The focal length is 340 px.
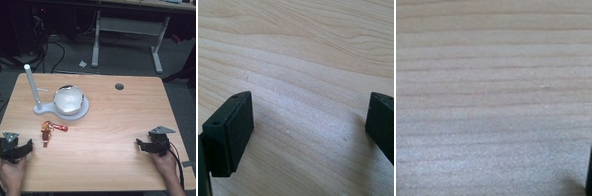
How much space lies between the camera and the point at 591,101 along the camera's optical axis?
12.7 centimetres

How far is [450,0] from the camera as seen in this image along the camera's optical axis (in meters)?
0.15

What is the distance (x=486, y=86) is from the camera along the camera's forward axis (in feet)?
0.41

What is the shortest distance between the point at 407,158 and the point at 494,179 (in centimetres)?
2.8

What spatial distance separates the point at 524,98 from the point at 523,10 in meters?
0.04

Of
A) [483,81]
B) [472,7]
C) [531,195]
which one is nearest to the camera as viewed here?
[531,195]

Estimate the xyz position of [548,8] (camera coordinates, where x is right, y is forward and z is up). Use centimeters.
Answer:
(2.2, 15.3, 3.8)

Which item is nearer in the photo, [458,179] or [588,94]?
[458,179]

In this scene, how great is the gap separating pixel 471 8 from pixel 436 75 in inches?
1.51

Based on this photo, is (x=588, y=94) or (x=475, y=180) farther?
(x=588, y=94)

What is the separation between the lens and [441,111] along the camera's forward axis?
0.12 m

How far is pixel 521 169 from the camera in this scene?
0.358 ft

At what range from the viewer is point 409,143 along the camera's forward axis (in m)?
0.11

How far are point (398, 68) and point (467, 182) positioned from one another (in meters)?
0.05

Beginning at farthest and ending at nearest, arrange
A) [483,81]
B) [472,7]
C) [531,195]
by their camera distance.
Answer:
[472,7] → [483,81] → [531,195]

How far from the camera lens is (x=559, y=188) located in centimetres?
10.7

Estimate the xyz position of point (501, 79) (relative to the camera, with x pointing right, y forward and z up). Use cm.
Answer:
(0.2, 12.9, 0.6)

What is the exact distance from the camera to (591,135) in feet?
0.39

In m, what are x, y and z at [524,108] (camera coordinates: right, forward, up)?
(0.010, 0.123, -0.004)

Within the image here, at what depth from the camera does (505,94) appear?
0.410ft

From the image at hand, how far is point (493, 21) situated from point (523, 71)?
28 millimetres

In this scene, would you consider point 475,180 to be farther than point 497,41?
No
